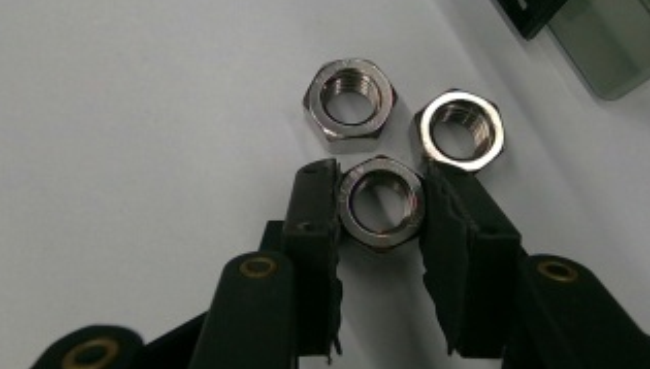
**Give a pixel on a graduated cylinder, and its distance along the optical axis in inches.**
There isn't a graduated cylinder in this view.

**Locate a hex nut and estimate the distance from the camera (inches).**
(380, 200), 3.8 inches

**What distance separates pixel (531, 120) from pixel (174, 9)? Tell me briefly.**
I get 4.1 inches.

